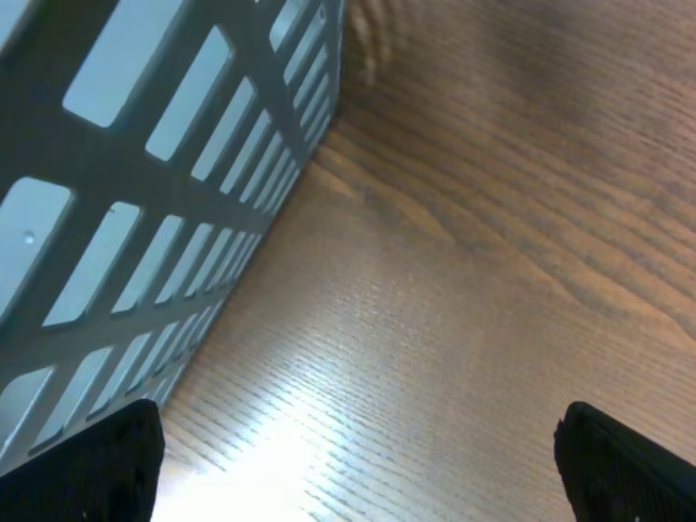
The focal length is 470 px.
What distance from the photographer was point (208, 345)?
28.0 centimetres

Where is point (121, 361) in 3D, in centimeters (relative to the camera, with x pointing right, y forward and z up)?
(-6.3, 13.2, -2.8)

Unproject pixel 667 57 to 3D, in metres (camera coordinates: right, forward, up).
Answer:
(0.185, 0.267, 0.118)

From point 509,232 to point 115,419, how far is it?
23.3 cm

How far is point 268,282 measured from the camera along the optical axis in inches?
10.97

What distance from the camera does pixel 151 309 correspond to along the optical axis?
0.443 ft

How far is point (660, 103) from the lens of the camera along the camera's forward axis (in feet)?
0.873

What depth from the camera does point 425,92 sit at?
0.276 meters

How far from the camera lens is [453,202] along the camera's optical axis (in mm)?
272

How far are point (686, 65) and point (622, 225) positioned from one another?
0.100 metres

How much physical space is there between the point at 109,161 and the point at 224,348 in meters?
0.217

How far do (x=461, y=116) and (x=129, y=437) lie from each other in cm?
24.5

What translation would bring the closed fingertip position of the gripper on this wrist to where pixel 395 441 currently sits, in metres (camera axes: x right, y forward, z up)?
(0.027, 0.175, -0.070)

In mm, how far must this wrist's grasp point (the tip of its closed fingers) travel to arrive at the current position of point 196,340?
154

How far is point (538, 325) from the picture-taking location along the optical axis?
0.266 m

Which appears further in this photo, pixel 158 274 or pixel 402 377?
pixel 402 377

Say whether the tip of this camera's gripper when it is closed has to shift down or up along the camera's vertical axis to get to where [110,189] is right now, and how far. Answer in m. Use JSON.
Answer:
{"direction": "up", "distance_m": 0.046}

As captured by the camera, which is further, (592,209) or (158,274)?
(592,209)

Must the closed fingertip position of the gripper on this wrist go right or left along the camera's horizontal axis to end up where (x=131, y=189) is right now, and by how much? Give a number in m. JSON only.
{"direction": "left", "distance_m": 0.040}

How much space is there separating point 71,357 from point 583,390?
257 millimetres

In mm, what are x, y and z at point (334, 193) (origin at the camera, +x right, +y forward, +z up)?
(-8, 278, 40)

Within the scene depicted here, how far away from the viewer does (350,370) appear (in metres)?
0.273

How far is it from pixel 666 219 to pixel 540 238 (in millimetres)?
72

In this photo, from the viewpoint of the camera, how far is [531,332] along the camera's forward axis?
0.875 feet
